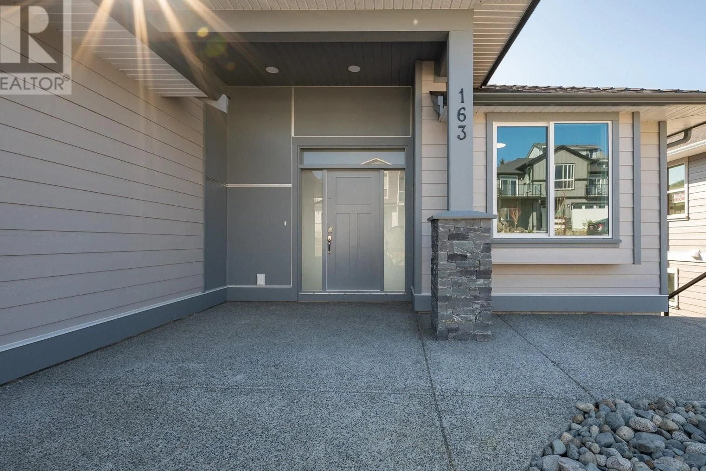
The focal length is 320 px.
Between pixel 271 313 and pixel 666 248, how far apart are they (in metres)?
5.19

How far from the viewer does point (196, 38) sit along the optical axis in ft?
10.6

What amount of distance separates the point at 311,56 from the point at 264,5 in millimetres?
1018

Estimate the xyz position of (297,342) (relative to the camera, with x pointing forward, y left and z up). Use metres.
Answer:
(3.03, 0.52, -1.01)

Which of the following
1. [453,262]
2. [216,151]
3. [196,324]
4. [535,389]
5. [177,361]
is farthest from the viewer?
[216,151]

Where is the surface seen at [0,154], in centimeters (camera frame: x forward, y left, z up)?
(217, 234, 54)

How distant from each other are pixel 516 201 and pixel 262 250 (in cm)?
364

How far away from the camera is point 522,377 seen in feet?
7.29

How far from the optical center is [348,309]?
14.4ft

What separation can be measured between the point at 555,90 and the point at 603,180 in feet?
4.25

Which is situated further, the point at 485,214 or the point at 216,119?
the point at 216,119

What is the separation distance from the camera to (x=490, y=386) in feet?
6.85

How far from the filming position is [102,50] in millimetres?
2847

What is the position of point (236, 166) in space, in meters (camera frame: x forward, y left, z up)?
(4.99, 1.78, 1.06)

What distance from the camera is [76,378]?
2.26m

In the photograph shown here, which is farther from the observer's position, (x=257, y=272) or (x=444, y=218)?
(x=257, y=272)

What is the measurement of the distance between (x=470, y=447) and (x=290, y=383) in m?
1.18

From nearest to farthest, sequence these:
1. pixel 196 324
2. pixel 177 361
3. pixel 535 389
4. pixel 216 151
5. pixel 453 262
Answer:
1. pixel 535 389
2. pixel 177 361
3. pixel 453 262
4. pixel 196 324
5. pixel 216 151

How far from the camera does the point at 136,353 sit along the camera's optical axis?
2762mm

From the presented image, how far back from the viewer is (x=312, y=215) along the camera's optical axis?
5036mm

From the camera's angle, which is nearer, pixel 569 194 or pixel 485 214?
pixel 485 214

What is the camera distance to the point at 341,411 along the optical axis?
180cm

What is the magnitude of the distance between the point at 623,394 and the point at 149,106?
15.8 feet
